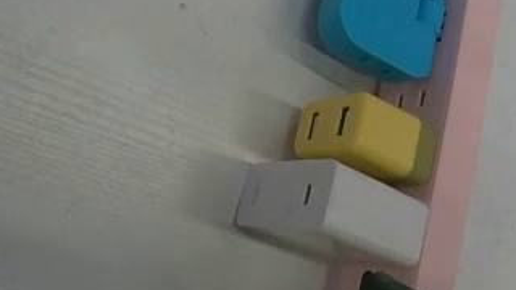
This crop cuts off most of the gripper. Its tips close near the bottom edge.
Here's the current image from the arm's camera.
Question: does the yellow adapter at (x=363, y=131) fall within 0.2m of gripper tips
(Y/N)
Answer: Y

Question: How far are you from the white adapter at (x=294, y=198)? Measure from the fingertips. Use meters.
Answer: 0.10

